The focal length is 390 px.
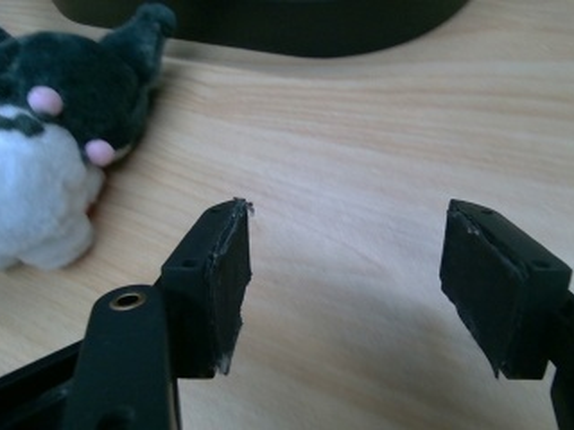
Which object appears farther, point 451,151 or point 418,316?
point 451,151

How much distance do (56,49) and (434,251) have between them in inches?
6.34

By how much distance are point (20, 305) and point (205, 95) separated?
0.118 meters

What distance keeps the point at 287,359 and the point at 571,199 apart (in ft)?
0.356

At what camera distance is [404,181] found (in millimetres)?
144

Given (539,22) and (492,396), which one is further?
(539,22)

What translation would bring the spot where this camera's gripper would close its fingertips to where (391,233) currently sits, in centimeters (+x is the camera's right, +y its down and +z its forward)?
(2.0, 0.0, 2.3)

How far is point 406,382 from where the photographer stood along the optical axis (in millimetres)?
110

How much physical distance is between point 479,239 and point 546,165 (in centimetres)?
8.0

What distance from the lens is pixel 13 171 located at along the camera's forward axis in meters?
0.127

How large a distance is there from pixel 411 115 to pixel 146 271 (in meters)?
0.122

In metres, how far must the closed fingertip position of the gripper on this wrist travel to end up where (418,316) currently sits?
0.035

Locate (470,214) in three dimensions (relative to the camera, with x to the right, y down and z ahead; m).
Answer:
(0.042, 0.000, 0.086)

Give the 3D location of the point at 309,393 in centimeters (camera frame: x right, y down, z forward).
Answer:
(0.7, 5.3, 11.4)

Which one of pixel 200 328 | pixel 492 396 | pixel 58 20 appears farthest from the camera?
pixel 58 20

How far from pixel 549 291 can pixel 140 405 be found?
2.63 inches

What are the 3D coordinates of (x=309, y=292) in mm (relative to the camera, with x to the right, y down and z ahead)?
(8, 26, 130)

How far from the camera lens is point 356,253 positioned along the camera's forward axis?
0.438 feet

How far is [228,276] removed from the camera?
0.083 meters

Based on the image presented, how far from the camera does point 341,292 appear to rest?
0.418 ft

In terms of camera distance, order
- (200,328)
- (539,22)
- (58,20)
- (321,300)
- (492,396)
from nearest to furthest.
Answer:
1. (200,328)
2. (492,396)
3. (321,300)
4. (539,22)
5. (58,20)

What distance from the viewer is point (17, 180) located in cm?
12.7

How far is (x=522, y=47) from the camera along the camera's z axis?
0.164m

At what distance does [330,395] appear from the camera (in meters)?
0.113

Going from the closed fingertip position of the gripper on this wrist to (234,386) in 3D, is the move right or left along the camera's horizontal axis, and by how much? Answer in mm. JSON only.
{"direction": "left", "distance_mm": 33}

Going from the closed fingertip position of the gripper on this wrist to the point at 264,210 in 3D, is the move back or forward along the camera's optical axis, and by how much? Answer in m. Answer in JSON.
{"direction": "forward", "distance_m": 0.040}
